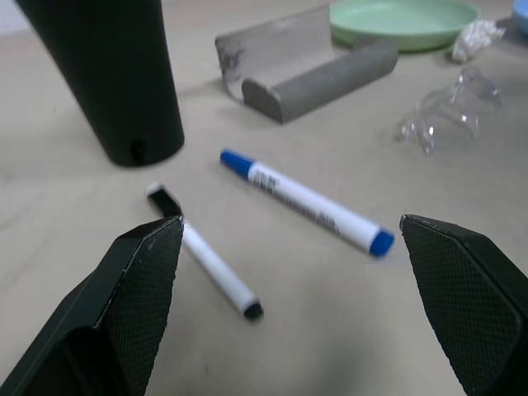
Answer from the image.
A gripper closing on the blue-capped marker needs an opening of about fourteen millimetres.
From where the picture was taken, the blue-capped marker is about one hundred seventy-three millimetres away.
